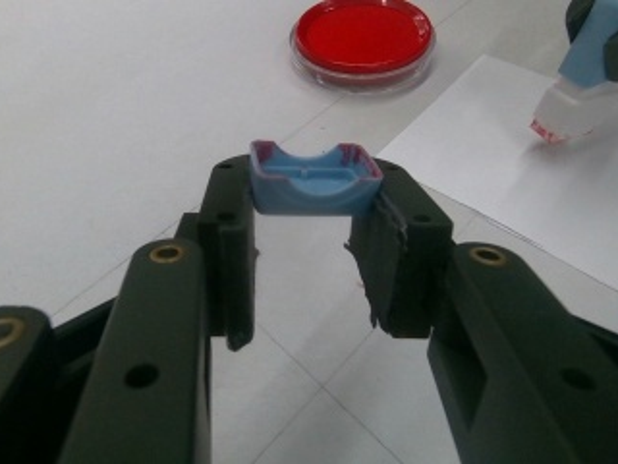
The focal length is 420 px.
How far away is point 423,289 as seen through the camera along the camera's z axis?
0.283ft

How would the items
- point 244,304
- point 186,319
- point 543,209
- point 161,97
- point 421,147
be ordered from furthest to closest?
point 161,97 > point 421,147 > point 543,209 > point 244,304 > point 186,319

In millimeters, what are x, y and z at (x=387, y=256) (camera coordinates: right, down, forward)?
(16, 5, 87)

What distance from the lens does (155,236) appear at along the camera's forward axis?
0.175m

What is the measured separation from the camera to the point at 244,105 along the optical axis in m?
0.224

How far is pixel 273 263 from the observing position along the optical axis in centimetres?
16.7

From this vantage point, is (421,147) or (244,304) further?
(421,147)

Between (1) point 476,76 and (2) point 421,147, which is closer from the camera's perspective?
(2) point 421,147

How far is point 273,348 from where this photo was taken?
14.7 centimetres

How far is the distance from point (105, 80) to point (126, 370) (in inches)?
9.46

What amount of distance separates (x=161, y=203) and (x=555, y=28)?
0.249m

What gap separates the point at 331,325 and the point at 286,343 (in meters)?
0.017

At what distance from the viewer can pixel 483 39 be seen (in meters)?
0.253

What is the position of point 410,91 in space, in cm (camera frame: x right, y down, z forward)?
(5.3, -7.4, 22.7)

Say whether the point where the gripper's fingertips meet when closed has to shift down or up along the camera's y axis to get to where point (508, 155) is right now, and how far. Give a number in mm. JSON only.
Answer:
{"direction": "up", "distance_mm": 30}

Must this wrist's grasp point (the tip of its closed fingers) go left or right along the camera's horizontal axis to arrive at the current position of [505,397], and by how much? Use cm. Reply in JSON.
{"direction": "right", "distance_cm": 3.0}

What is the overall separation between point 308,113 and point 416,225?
0.506 feet

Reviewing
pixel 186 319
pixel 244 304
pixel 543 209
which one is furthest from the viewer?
pixel 543 209

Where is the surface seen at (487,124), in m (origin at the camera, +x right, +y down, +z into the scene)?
(0.086, -0.052, 0.211)

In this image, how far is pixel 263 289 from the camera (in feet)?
0.527

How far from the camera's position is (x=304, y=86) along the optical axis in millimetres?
232

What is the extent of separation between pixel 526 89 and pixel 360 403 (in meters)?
0.184

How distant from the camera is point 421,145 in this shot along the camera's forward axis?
8.00 inches

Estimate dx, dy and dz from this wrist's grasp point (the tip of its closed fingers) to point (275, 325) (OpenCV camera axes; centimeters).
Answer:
(-0.9, 3.9, 4.4)

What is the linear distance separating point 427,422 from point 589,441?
3.76 inches

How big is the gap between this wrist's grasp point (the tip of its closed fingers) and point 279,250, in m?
0.064

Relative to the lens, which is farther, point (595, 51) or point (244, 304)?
point (595, 51)
